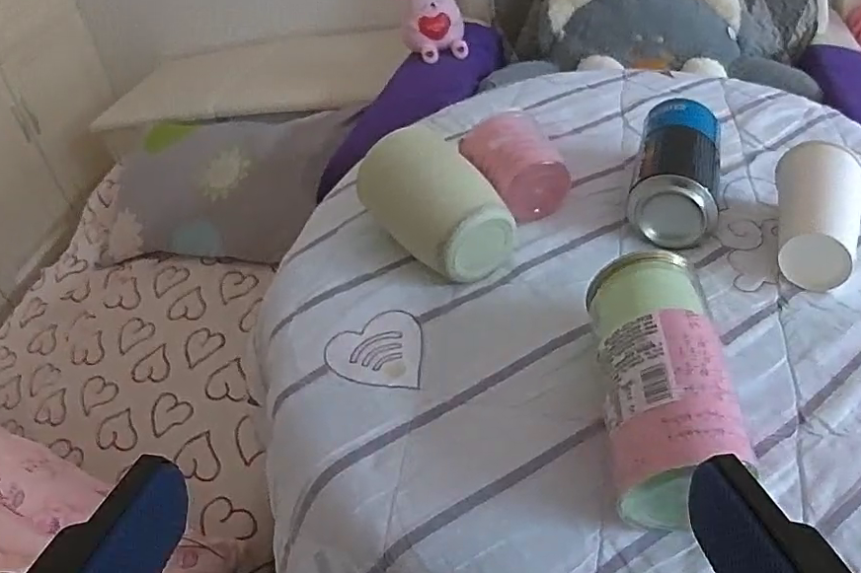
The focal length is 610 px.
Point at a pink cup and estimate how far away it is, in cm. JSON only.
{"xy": [514, 165], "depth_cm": 42.1}
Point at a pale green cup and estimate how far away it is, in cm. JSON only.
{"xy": [433, 204], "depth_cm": 38.8}
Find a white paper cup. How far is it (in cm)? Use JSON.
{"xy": [821, 214], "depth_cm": 32.5}
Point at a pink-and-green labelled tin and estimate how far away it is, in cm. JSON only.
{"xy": [665, 387], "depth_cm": 25.2}
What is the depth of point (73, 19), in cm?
167.1
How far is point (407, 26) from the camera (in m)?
1.040
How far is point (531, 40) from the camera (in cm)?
110.2
